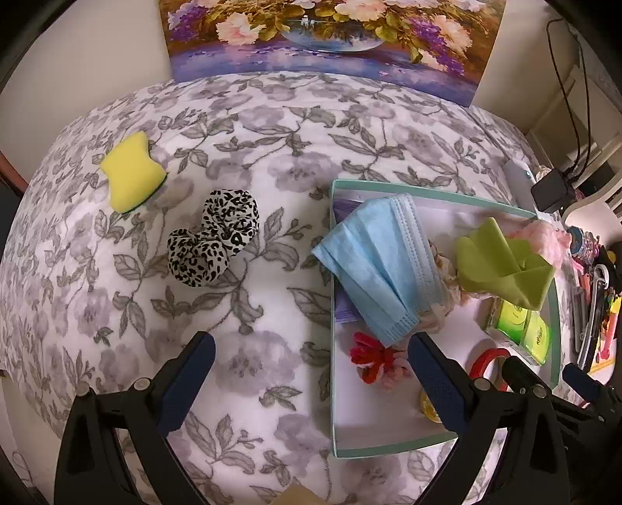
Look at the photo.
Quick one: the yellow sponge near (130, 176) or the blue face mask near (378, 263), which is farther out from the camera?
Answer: yellow sponge
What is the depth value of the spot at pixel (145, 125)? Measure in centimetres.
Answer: 28.0
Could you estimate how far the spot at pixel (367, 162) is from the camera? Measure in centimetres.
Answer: 25.1
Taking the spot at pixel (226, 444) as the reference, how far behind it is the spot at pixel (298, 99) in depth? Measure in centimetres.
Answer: 13.0
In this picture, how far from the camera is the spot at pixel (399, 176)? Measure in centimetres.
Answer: 24.7
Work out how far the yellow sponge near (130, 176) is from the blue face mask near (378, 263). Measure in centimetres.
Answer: 27.7
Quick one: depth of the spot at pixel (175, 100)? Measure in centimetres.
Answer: 29.9
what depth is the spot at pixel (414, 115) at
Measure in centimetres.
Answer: 28.5
